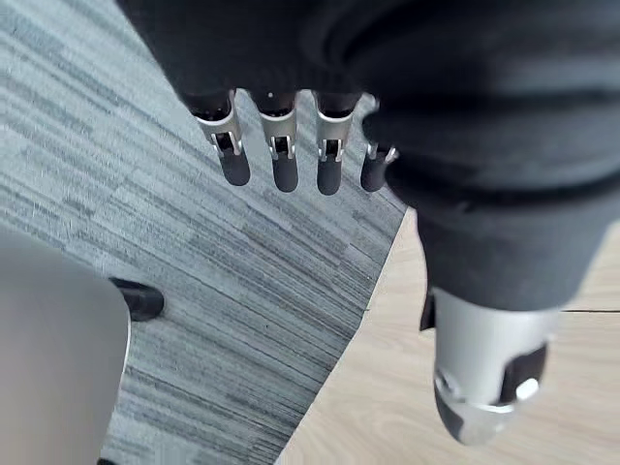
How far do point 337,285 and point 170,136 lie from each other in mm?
481

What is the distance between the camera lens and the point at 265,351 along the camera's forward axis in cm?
59.6

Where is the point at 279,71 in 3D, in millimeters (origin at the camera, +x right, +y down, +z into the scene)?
(-8, -35, 61)

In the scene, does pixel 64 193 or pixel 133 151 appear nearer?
pixel 64 193

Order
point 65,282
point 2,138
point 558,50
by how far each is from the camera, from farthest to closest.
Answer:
1. point 2,138
2. point 65,282
3. point 558,50

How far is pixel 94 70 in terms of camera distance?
1.827 ft

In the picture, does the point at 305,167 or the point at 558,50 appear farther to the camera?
the point at 305,167

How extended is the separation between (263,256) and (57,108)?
0.451 metres

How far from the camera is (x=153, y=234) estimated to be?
54.8 cm

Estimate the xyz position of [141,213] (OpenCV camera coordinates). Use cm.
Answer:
(-32.8, -5.0, 54.6)

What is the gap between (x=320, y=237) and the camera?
70.2cm

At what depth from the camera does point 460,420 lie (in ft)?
0.223

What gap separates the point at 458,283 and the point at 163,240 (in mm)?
592

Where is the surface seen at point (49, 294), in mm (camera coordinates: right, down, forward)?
(-137, 28, 149)

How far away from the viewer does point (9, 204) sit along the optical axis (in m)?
0.462

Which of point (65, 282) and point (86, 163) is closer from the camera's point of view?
point (65, 282)

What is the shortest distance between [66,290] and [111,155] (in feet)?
1.608

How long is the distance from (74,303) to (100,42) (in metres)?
0.660

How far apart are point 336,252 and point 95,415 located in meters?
0.587

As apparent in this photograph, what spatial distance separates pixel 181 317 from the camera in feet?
1.774

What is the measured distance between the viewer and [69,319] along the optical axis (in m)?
0.152

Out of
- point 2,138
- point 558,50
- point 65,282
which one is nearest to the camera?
point 558,50

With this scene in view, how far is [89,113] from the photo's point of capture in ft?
1.768
